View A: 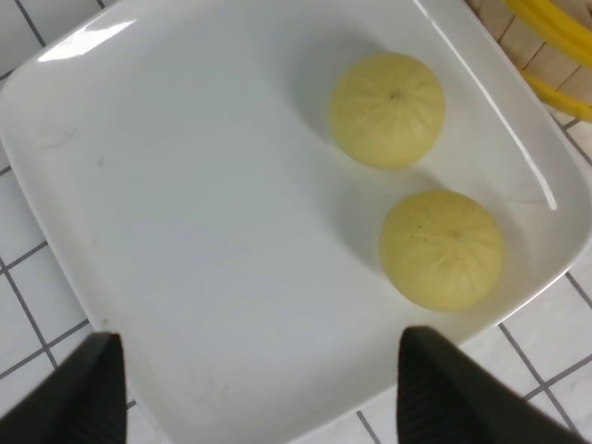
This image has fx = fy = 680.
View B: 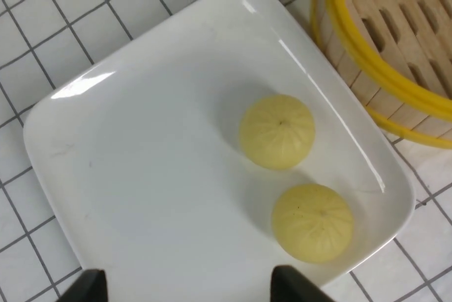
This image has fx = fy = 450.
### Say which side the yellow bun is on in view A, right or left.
right

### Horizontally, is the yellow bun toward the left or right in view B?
right

